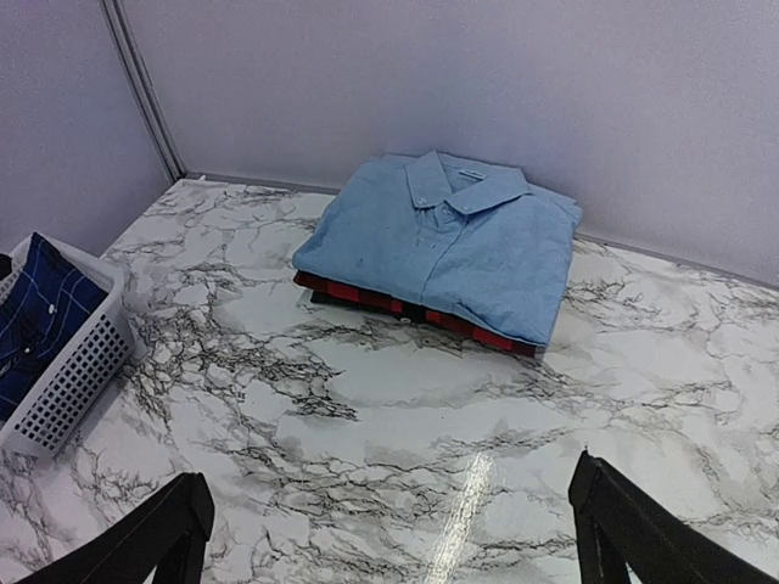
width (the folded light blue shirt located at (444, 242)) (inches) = 11
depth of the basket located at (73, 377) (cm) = 37
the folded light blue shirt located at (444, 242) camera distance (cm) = 41
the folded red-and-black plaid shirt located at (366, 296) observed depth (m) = 0.43
